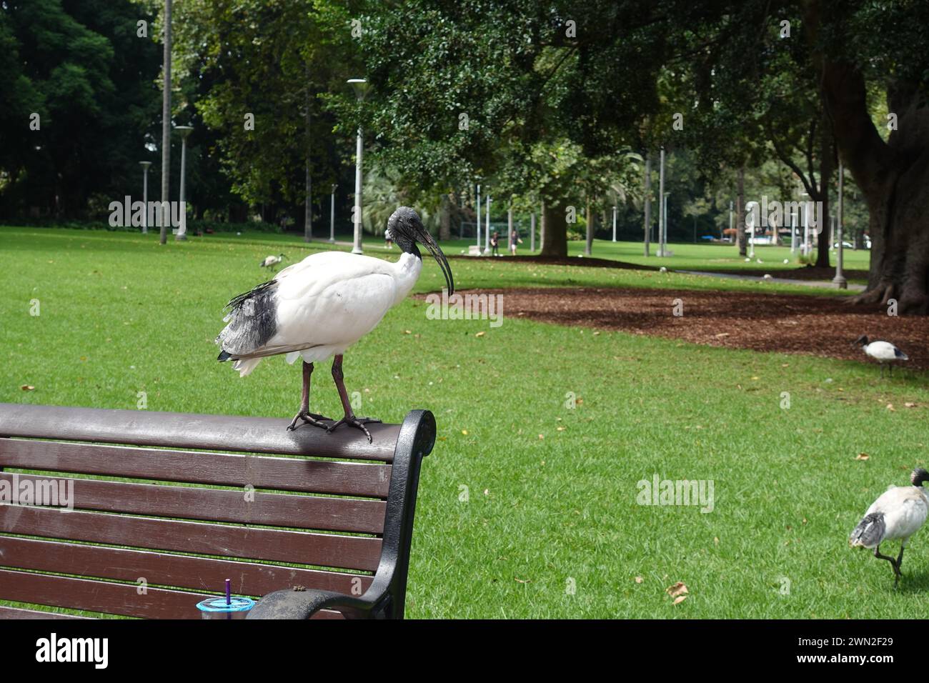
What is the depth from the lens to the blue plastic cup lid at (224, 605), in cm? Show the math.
Edge pixels: (195, 606), (255, 603)
True size across the view ≈ 17.0 cm
Size in pixels = √((255 - 195)² + (606 - 603)²) = 60 px
Focal length ≈ 1100 px
Distance = focal length · true size / size in pixels = 1100 · 17.0 / 60 = 311.7 cm
